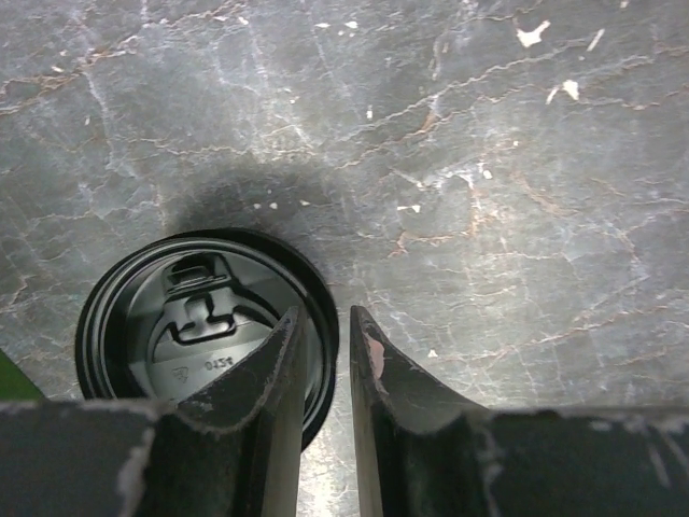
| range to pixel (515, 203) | 0.19 m |
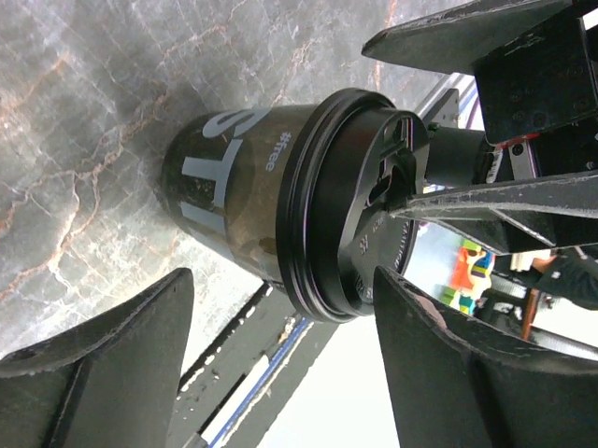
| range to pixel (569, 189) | 0.14 m |
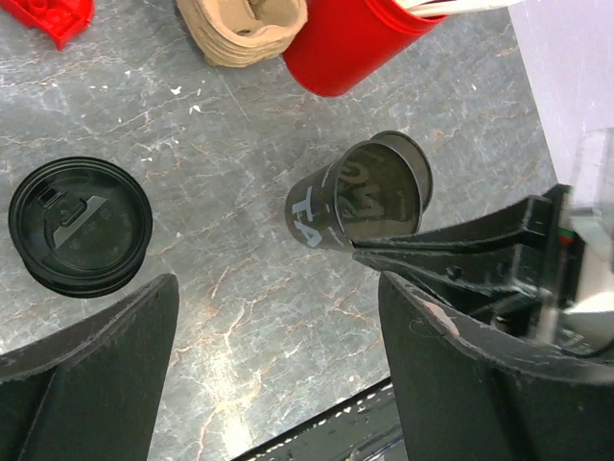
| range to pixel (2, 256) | 0.31 m |
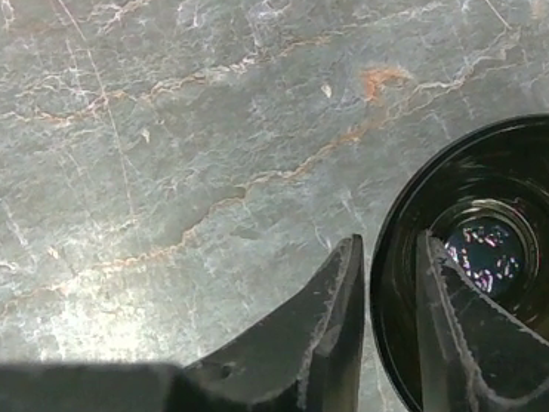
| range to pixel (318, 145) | 0.25 m |
